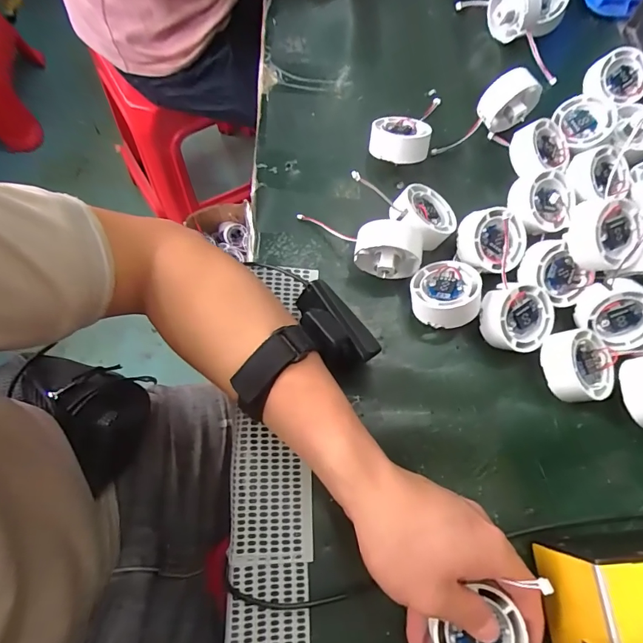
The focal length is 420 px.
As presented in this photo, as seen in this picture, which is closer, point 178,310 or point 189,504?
point 178,310

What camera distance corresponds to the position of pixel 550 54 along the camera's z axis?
19.77 inches

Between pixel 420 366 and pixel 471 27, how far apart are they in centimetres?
42.8

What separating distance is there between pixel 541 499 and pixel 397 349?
6.03 inches

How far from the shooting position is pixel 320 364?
27.8 centimetres

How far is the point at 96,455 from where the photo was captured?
422 mm

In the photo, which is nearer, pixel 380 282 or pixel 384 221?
pixel 384 221

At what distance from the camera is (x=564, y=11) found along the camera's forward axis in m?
0.456

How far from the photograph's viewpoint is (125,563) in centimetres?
40.7

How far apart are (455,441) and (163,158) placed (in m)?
0.879

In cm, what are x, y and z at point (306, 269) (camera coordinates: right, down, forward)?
(-1.3, -4.6, 37.0)

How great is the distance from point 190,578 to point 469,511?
36.0 cm

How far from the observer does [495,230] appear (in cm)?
35.0

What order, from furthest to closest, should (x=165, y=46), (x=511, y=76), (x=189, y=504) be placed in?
(x=165, y=46)
(x=189, y=504)
(x=511, y=76)

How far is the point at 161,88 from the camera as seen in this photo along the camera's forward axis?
0.758 meters

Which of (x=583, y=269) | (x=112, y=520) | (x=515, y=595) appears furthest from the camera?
(x=112, y=520)

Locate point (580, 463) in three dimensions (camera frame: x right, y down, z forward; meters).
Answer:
(0.199, 0.109, 0.321)

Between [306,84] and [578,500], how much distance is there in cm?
46.0

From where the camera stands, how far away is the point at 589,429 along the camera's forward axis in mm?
327

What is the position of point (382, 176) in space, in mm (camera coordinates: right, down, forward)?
(60, -143, 411)

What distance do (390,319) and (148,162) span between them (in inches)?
32.75

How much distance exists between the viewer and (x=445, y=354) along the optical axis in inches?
13.75

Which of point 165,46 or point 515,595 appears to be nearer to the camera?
point 515,595
